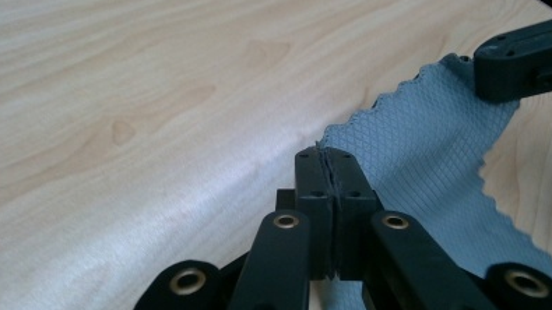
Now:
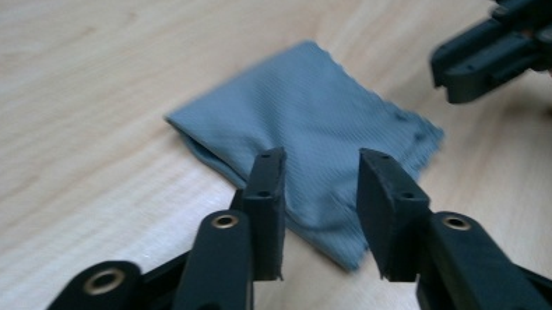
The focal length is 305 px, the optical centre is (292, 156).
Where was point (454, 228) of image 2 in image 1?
on the gripper
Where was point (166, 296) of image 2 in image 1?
on the gripper
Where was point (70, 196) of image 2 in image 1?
out of view
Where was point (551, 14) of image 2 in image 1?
out of view
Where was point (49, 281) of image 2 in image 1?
out of view
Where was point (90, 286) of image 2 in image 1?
on the gripper
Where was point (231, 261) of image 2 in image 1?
on the gripper
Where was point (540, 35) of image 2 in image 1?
out of view
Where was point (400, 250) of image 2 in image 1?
on the gripper
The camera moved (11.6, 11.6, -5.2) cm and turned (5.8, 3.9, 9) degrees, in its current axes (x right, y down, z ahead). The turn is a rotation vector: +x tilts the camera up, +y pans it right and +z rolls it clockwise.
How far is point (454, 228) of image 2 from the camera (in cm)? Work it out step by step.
In image 1: it moves with the camera, so can't triangulate
Depth by eye ≈ 6.7 cm
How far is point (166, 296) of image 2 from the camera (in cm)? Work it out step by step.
In image 1: it moves with the camera, so can't triangulate
Depth by eye ≈ 6.0 cm
